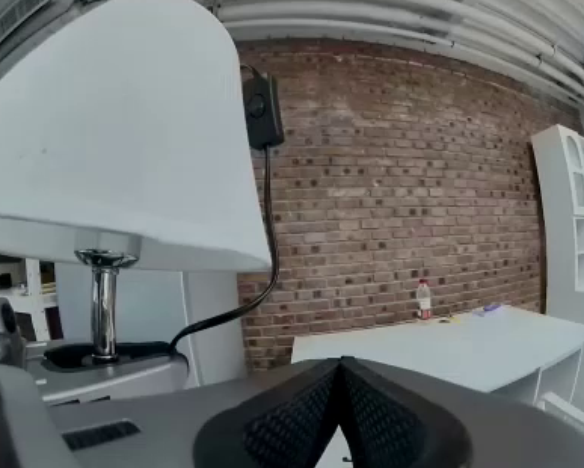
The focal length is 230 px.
The distance between the lens and the spot at pixel <296, 206> is 1179 mm.
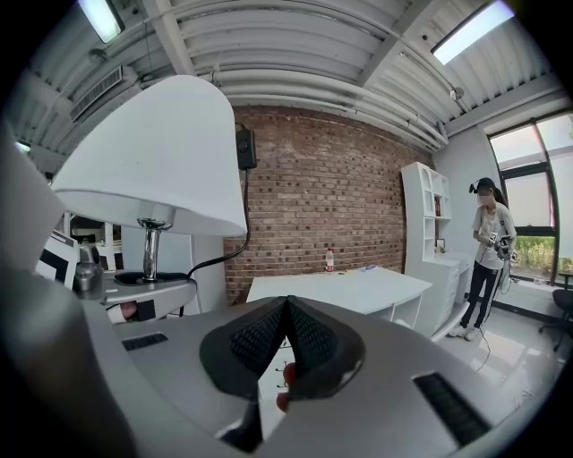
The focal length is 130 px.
The distance between the lens and the spot at pixel <352, 108> is 1187 mm.
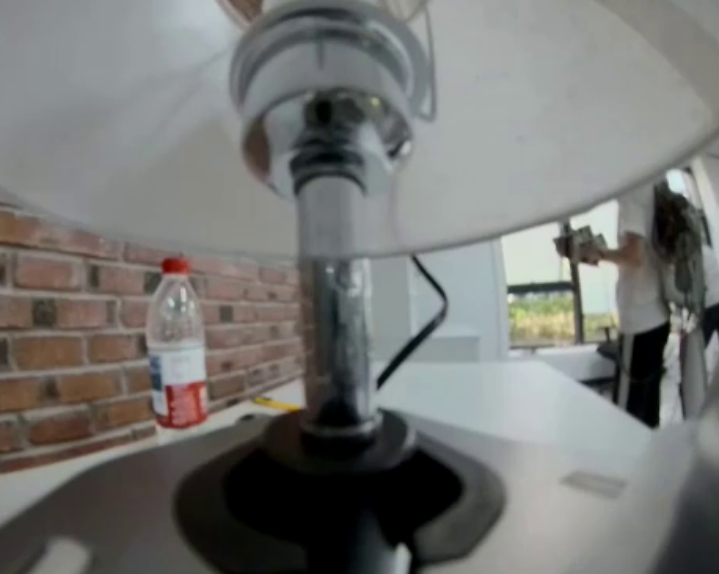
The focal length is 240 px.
The distance between the lens and the spot at pixel <452, 287> is 2348 mm.
